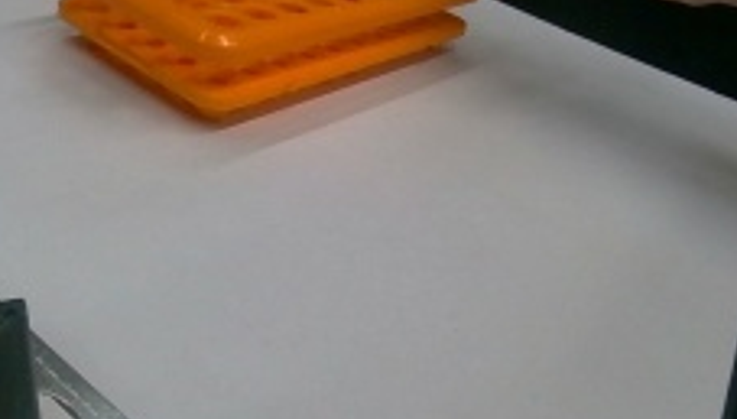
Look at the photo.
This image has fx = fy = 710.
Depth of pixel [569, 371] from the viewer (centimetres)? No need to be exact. 26 centimetres.
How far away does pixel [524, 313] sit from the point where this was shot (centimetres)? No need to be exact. Depth: 28 centimetres.
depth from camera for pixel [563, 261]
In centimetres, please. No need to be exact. Roughly 32 centimetres.
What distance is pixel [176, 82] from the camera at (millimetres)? 323 millimetres.
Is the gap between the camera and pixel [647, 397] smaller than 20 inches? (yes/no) yes
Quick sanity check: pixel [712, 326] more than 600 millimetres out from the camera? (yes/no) no
